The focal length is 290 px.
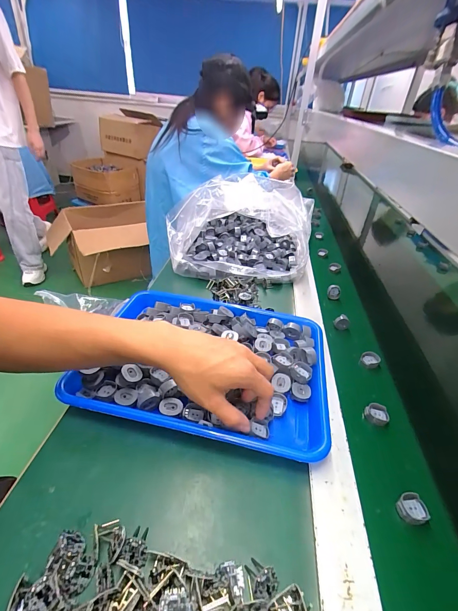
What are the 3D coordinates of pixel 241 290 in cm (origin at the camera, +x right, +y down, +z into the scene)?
(2.5, -2.9, 57.4)

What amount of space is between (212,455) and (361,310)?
0.417 metres

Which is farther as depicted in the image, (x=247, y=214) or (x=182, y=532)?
(x=247, y=214)

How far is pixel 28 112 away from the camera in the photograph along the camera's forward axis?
1.426m

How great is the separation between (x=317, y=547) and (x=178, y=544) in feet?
0.416

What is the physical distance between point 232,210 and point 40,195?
7.439 feet

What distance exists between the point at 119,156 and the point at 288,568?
2.694 m

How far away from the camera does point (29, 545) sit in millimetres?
256

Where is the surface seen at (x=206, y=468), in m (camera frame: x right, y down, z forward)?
(-0.024, 0.176, 0.318)

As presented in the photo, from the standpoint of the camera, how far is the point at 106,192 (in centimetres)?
222.4

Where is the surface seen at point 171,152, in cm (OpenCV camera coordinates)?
(-20.7, -54.8, 104.8)

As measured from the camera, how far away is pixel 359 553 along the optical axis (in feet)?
0.873

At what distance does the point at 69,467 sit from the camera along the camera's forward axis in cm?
30.9

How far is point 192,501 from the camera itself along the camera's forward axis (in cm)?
29.2

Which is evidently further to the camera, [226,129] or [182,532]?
[226,129]

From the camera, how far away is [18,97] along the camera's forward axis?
1.342m

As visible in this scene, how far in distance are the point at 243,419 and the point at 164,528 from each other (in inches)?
4.80

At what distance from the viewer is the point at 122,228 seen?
1763mm

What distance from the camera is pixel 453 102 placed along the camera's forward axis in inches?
60.51

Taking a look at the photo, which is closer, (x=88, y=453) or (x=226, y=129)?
(x=88, y=453)

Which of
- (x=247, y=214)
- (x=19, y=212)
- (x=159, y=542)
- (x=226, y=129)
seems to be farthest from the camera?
(x=19, y=212)

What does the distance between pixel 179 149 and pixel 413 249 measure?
6.230 feet

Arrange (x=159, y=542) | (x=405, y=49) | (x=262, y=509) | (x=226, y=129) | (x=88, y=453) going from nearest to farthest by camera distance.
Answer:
(x=159, y=542) → (x=262, y=509) → (x=88, y=453) → (x=405, y=49) → (x=226, y=129)
